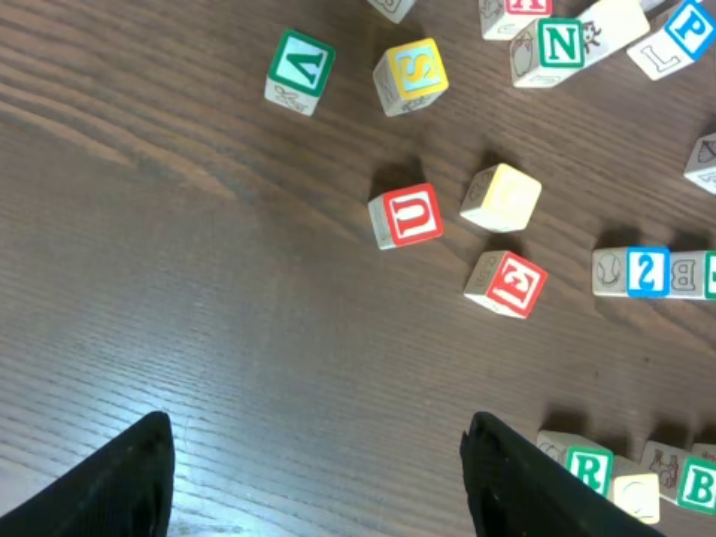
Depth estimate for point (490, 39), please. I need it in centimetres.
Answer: approx. 31.7 centimetres
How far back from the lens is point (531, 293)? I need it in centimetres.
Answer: approx. 28.6 centimetres
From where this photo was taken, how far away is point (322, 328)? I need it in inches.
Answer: approx. 11.4 inches
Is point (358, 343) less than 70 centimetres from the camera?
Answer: yes
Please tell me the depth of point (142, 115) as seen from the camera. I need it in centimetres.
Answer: approx. 26.7 centimetres
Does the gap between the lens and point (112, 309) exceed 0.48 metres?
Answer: no
